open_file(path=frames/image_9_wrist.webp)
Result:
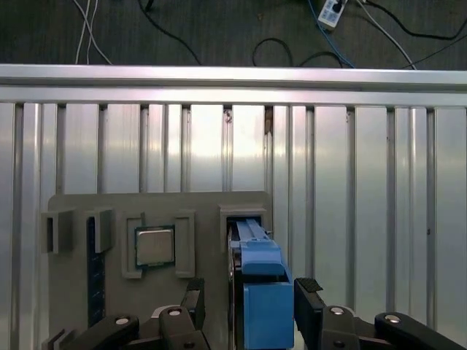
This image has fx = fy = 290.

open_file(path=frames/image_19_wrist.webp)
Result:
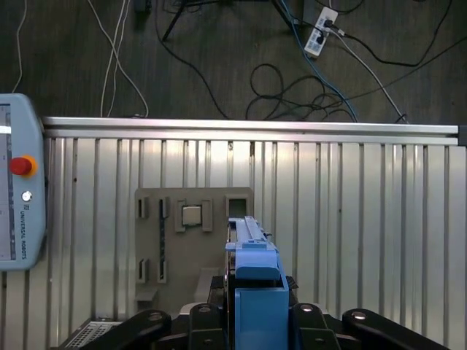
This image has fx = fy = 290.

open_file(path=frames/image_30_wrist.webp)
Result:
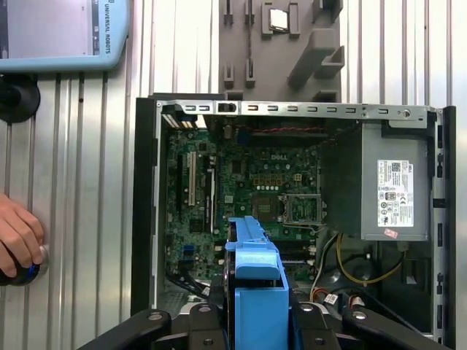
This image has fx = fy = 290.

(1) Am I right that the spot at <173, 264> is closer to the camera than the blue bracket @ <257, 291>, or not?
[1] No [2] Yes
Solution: 1
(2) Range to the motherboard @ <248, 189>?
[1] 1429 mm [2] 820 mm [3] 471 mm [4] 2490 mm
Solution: 3
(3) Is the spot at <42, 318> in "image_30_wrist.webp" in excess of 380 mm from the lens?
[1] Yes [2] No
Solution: 1
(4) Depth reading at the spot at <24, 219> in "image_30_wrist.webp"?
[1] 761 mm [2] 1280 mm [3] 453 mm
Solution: 3
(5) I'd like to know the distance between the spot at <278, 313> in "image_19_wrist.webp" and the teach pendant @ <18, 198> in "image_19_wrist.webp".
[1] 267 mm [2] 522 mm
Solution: 2
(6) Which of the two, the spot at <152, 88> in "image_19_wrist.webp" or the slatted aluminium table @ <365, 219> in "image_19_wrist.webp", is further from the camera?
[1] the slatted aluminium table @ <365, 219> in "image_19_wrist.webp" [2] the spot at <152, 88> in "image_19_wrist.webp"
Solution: 2
